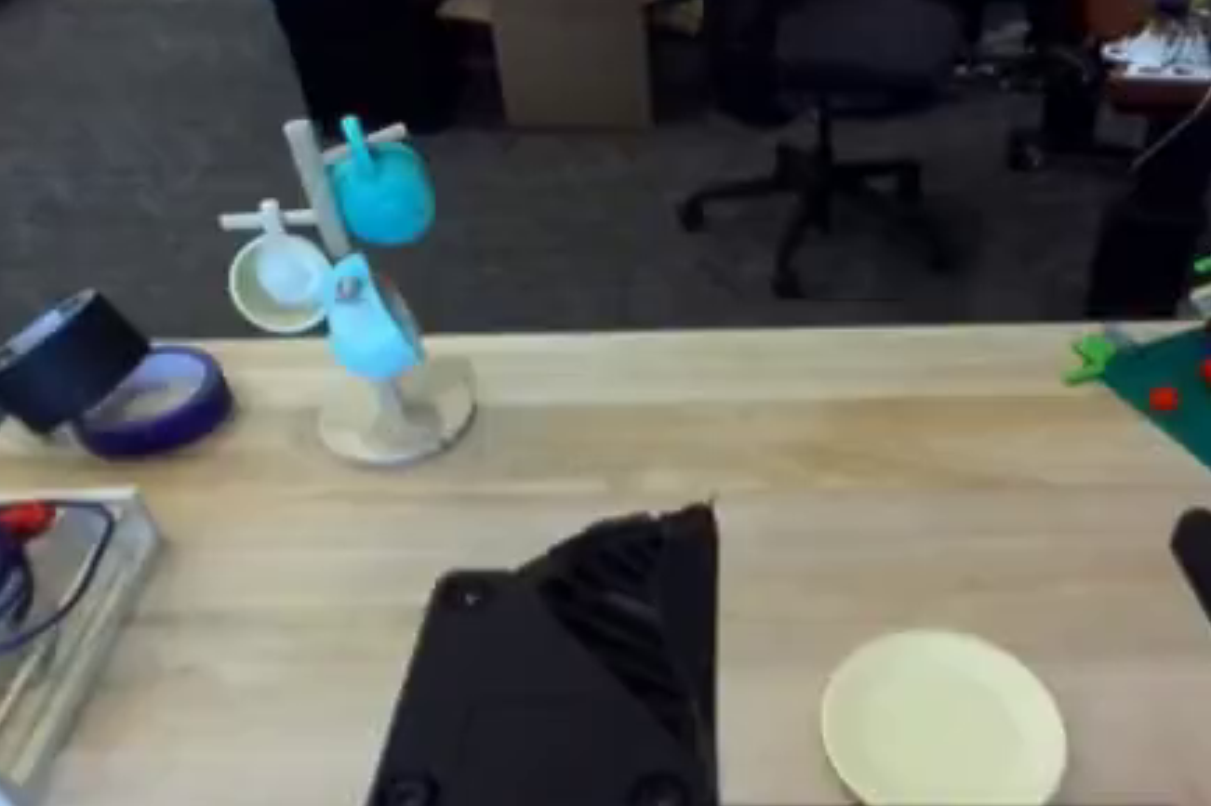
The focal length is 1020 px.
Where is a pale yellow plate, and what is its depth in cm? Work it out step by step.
Position in the image: (944, 732)
Edge pixels: (821, 719), (1058, 719)
Size in pixels = 1058 - 821 = 237 px
Real size: about 11.3 cm
Distance = focal length * real size / size in pixels = 1020 * 11.3 / 237 = 48.6 cm
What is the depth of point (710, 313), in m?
2.44
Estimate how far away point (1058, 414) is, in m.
0.68
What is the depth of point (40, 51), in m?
4.05
